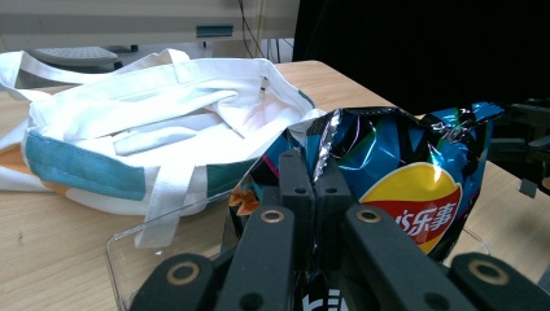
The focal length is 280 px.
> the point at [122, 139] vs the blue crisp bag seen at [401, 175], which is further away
the point at [122, 139]
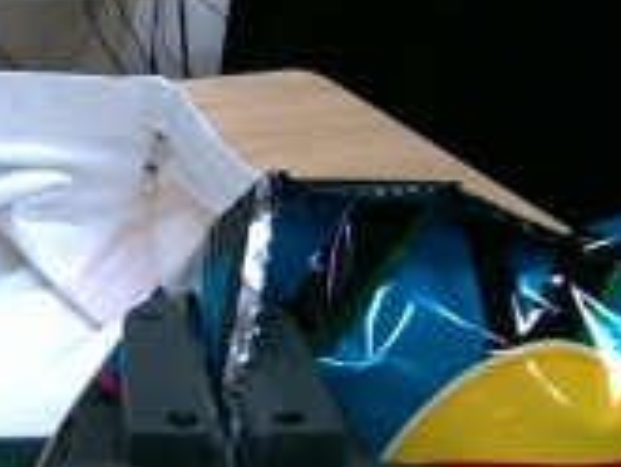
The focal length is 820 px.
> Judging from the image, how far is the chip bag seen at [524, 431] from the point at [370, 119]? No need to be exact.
60 cm
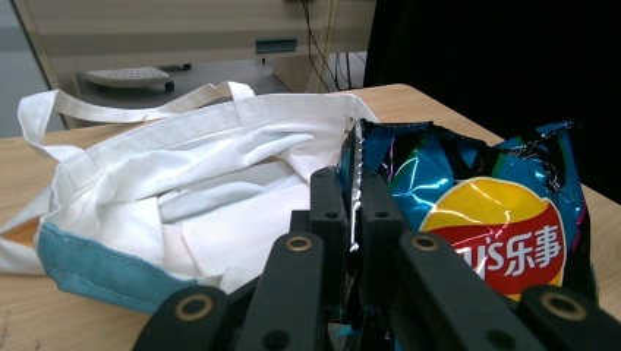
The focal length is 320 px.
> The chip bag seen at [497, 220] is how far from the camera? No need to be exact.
12 cm
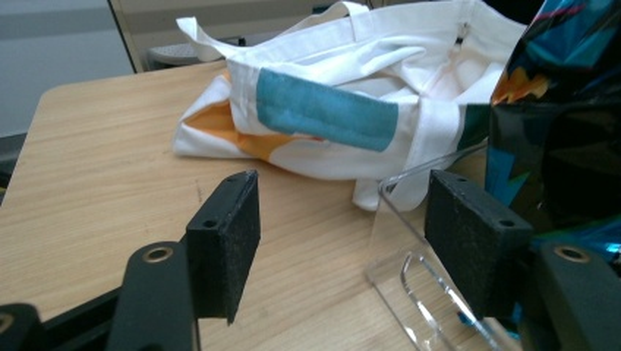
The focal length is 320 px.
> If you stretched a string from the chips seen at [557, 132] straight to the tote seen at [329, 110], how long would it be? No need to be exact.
12 cm
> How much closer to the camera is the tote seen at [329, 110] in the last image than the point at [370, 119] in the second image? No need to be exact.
50 cm
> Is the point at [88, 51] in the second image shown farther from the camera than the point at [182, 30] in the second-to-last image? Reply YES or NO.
YES
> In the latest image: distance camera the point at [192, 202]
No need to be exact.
26 cm
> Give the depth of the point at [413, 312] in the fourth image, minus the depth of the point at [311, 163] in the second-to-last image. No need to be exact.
-17 cm
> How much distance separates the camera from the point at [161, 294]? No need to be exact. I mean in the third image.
16 cm
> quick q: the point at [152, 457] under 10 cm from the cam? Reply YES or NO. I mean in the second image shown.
YES
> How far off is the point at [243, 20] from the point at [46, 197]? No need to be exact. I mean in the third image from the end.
131 cm
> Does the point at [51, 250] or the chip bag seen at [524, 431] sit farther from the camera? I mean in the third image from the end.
the point at [51, 250]
